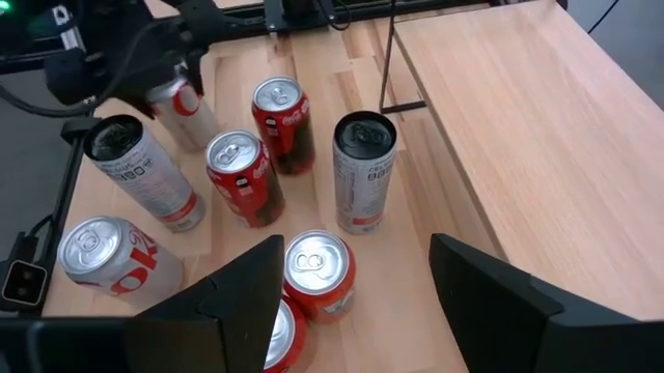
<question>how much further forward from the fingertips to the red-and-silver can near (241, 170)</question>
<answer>~0.213m</answer>
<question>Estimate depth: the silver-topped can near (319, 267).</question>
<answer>~0.272m</answer>
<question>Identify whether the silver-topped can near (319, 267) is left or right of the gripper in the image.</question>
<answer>Left</answer>
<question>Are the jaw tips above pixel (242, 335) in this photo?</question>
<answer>Yes</answer>
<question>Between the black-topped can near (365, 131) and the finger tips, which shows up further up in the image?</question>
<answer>The black-topped can near (365, 131)</answer>
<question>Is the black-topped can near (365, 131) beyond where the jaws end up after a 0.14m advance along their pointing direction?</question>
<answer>Yes</answer>
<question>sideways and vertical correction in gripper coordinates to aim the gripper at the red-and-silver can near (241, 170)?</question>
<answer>Left by 0.095m, then down by 0.043m</answer>
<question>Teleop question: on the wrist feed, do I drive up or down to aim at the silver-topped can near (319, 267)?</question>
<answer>Down</answer>
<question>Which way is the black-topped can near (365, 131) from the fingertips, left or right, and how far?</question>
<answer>Right by 0.021m</answer>
